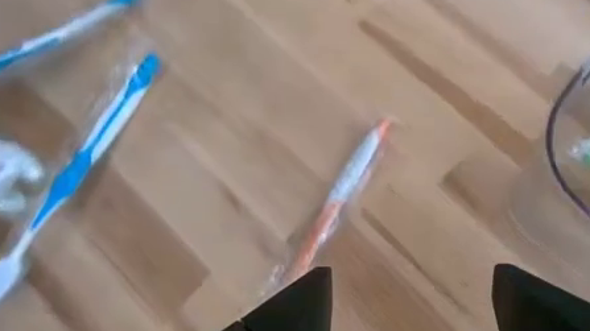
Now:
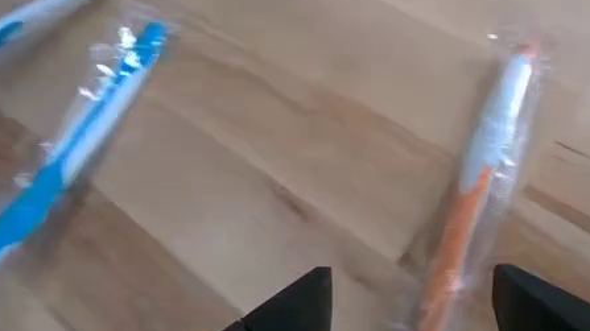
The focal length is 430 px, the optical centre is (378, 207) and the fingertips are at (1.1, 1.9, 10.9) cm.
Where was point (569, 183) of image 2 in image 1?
[385, 212]
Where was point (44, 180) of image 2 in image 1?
[80, 157]
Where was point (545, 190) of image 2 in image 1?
[372, 213]
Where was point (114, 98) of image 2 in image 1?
[124, 107]
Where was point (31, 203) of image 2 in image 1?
[73, 172]
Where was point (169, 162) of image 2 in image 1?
[160, 158]
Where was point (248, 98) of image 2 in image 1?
[211, 123]
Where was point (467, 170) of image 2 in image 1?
[333, 194]
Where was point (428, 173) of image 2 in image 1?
[311, 192]
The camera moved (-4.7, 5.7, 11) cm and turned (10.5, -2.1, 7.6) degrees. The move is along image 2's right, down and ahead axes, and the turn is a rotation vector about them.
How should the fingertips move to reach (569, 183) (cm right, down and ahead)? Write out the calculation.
Same point in image 1: (385, 212)
Lens distortion: small
Without the rotation = (385, 212) rotated by (-10.5, 2.1, -7.6) degrees = (407, 290)
Parallax in x = 407 − 569 = -162 px
Pixels from centre = 407 − 378 = 29 px
Depth = (focal length × move right − pixels from centre × move ahead) / parallax = (430 × (-4.7) − 29 × 11) / (-162) = (-2021 − 319) / (-162) = -2340 / (-162) = 14.4 cm
Right of the camera = (x − centre x) × depth / focal length = (569 − 378) × 14.4 / 430 = 6.4 cm
Down from the camera = (y − centre y) × depth / focal length = (183 − 207) × 14.4 / 430 = -0.8 cm
Offset = (right, down, depth) − fingertips = (6.4, -0.8, 14.4) − (1.1, 1.9, 10.9) = (5.3, -2.7, 3.5) cm
Is that point where the fingertips would close? no
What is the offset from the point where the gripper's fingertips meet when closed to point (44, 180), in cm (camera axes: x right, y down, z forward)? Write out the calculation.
Same point in image 1: (80, 157)
Lens distortion: small
Without the rotation = (80, 157) rotated by (-10.5, 2.1, -7.6) degrees = (103, 274)
Parallax in y = 274 − 180 = 94 px
Pixels from centre = 274 − 207 = 67 px
Depth = (focal length × move down − pixels from centre × move ahead) / parallax = (430 × 5.7 − 67 × 11) / 94 = (2451 − 737) / 94 = 1714 / 94 = 18.2 cm
Right of the camera ≈ -14.4 cm
Down from the camera ≈ -1.2 cm
Offset = (right, down, depth) − fingertips = (-14.4, -1.2, 18.2) − (1.1, 1.9, 10.9) = (-15.5, -3.1, 7.3) cm
Is that point where the fingertips would close? no
